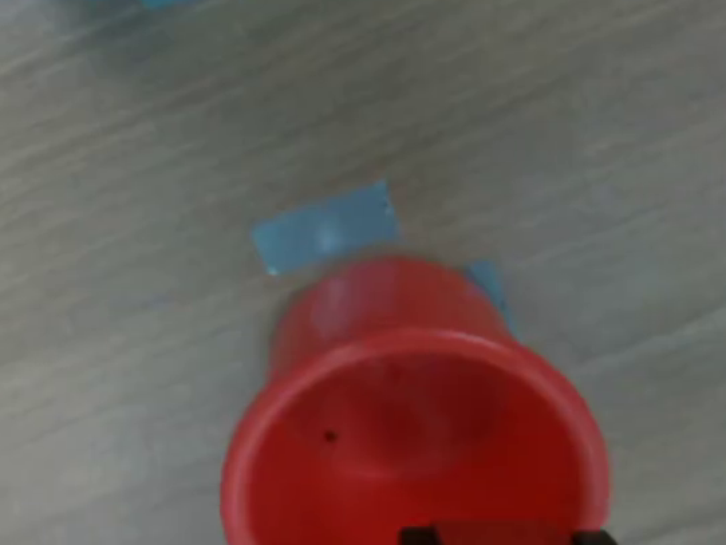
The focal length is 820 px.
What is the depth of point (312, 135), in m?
0.24
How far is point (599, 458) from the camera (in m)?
0.20
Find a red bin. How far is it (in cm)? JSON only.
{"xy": [410, 439], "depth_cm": 27.4}
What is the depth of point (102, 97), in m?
0.23
